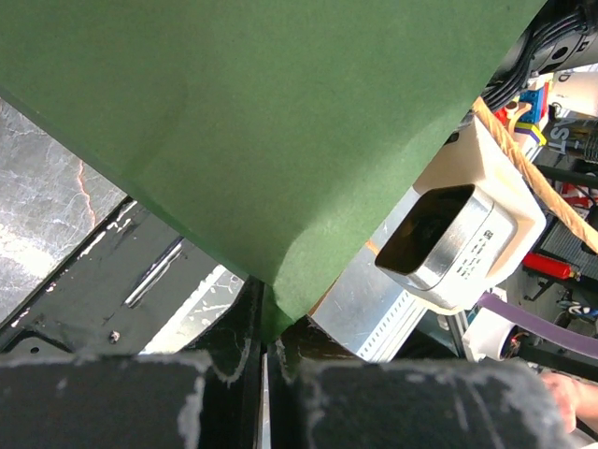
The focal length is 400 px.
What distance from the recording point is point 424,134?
11.4 cm

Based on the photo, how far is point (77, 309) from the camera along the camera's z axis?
0.32m

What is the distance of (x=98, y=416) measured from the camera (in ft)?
0.10

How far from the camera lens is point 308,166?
0.11 m

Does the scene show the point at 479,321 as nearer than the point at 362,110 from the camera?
No

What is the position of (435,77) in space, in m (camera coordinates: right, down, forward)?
(0.037, -0.040, 0.113)

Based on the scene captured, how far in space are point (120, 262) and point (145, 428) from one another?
340 mm

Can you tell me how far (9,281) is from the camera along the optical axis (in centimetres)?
28.4

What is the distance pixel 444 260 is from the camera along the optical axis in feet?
0.49

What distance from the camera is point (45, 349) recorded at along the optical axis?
0.31 meters

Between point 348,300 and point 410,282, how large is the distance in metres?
0.46

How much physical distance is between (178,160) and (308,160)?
36mm

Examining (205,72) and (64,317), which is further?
(64,317)

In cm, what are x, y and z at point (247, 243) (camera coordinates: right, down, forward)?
(-1.5, 0.6, 11.6)

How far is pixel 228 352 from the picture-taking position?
0.07 m

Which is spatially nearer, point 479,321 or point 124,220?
point 124,220

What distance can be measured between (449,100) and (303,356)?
8.2 cm

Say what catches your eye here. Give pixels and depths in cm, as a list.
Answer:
- green paper bag (242,112): 10.9 cm
